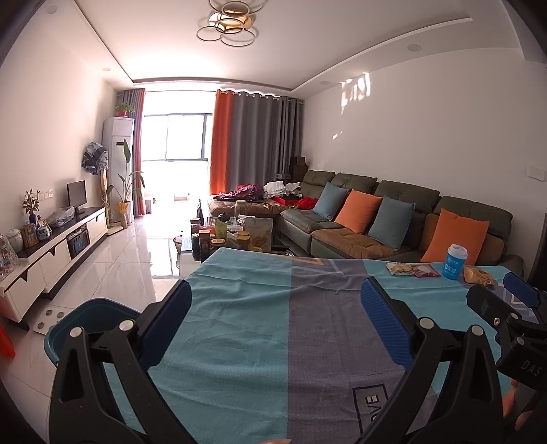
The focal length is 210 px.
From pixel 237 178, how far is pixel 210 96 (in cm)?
165.4

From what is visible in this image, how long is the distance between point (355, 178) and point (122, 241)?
2788 mm

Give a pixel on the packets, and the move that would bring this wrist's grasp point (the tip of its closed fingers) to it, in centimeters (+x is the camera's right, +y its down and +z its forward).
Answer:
(412, 269), offset (29.8, 7.5, 25.3)

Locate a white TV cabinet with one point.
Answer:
[51,252]

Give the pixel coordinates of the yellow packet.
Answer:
(478,275)

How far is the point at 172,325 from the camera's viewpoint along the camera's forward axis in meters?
0.076

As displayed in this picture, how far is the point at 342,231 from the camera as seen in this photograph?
173.4cm

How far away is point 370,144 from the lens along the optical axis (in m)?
2.098

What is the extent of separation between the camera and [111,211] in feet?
7.612

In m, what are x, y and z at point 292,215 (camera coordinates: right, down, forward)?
(0.166, -0.047, 2.184)

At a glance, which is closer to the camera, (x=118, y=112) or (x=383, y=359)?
(x=383, y=359)

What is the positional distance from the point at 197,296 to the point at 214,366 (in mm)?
130

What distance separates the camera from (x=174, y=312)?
8.0cm

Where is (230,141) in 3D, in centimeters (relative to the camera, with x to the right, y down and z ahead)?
(-75.9, -131.4, 328.8)

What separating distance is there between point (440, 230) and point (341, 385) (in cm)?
133.2

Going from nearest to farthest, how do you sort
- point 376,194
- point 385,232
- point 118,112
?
point 385,232, point 376,194, point 118,112

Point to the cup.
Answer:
[454, 262]

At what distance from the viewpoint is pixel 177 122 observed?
3350 millimetres

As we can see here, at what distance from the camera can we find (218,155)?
3.285 meters

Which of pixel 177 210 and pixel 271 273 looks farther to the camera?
pixel 177 210

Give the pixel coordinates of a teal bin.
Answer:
[78, 321]

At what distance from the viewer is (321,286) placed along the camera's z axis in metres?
0.340
